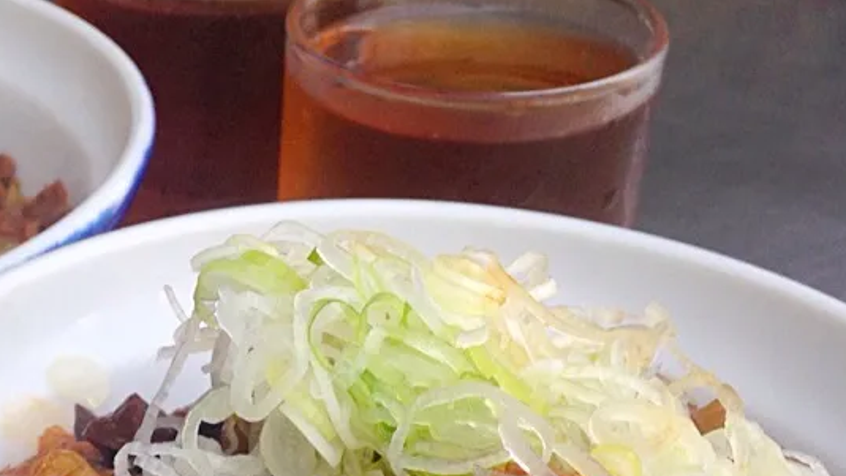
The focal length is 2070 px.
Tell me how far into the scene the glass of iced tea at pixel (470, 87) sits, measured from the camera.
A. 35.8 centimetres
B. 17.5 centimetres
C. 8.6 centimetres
A
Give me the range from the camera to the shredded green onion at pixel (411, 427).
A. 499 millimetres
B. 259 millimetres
B
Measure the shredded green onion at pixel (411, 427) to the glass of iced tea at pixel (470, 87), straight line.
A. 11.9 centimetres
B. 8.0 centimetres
A
